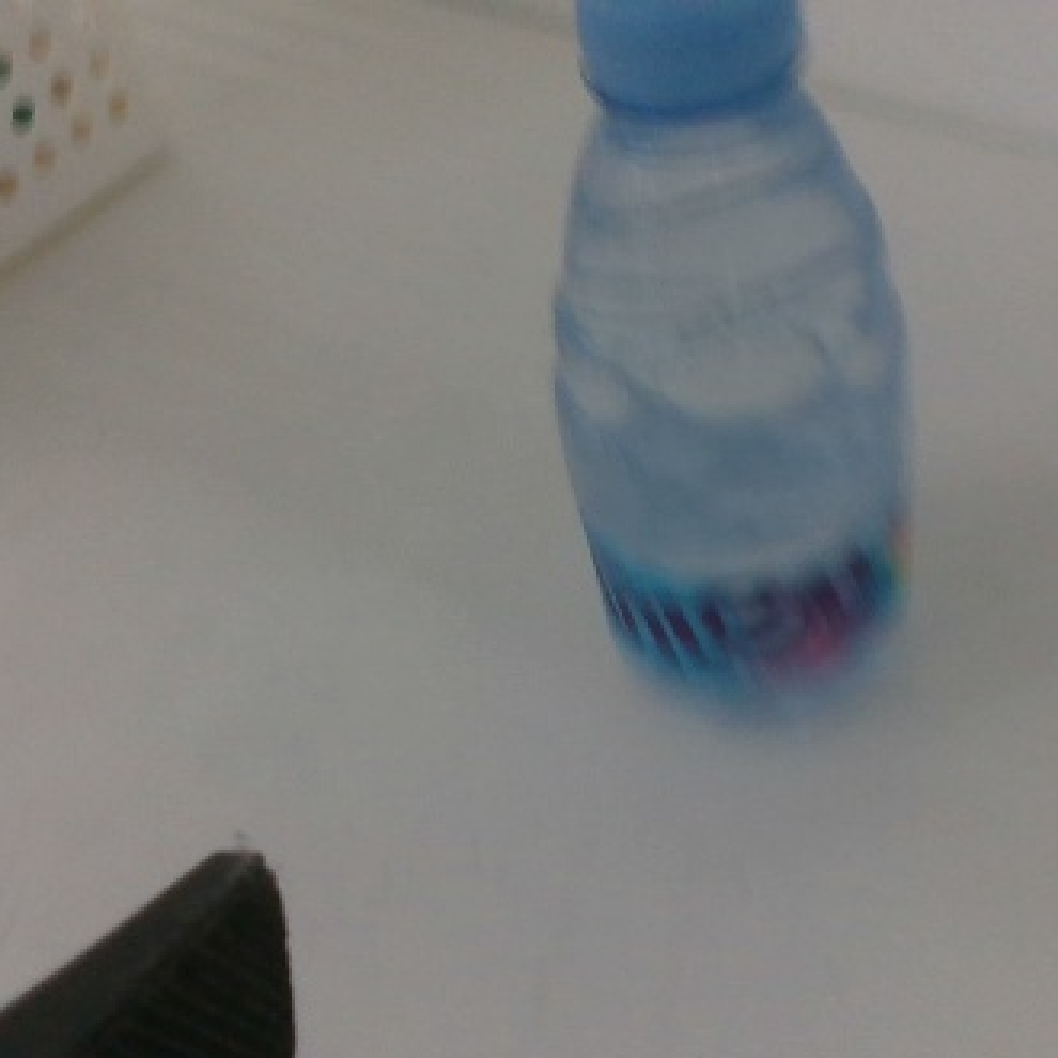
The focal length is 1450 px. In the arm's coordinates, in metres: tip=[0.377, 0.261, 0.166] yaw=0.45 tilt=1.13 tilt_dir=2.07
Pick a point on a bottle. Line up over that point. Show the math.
Bottle: at (732, 347)
Where the gripper would land: below the picture
Gap right in the picture ≈ 0.004 m
Gap up in the picture ≈ 0.136 m
Picture right, in the arm's axes = (cos(yaw), sin(yaw)) = (cos(0.45), sin(0.45)) = (0.900, 0.435)
Picture up, in the arm's axes = (-sin(yaw), cos(yaw)) = (-0.435, 0.900)
Move = gap right · picture right + gap up · picture up = 0.004 · (0.900, 0.435) + 0.136 · (-0.435, 0.900) = (-0.056, 0.124) m
New position = tip + move = (0.377, 0.261) + (-0.056, 0.124) = (0.321, 0.385) m
Distance to move = √((-0.056)² + 0.124²) = 0.136 m
Lined up already (within 0.02 m)? 0.136 ≥ 0.02, so no
